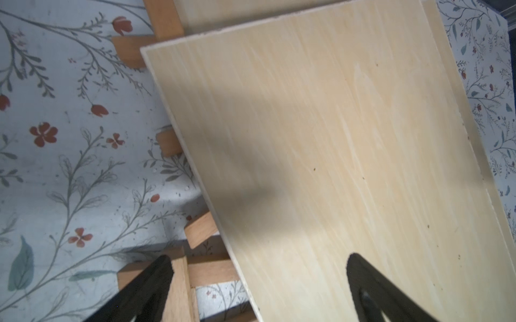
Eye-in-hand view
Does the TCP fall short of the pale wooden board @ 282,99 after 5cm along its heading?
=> Yes.
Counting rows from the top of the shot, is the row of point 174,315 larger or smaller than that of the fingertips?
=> Larger.
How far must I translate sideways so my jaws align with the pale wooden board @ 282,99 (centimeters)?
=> Right 2.1cm.
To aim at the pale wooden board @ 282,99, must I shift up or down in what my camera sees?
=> Up.
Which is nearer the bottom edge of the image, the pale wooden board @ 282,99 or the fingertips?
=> The fingertips.
